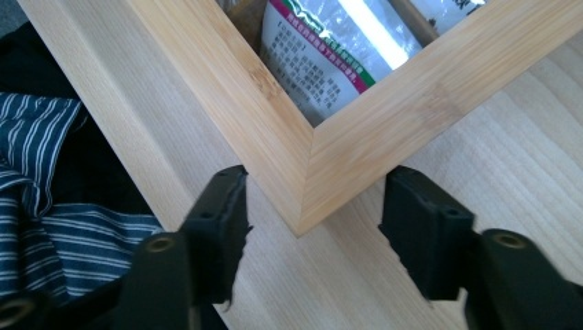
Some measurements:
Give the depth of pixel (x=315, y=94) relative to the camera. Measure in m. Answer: 0.121m
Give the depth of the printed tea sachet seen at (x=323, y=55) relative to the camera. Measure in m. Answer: 0.116m
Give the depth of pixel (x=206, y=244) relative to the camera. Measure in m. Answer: 0.070m
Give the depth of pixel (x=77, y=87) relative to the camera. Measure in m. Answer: 0.196m
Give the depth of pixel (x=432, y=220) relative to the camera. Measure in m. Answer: 0.072m
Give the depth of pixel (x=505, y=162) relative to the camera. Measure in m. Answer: 0.169m
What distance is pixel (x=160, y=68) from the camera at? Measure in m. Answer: 0.191m
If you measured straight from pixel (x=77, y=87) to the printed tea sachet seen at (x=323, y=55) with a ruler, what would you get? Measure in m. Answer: 0.173m
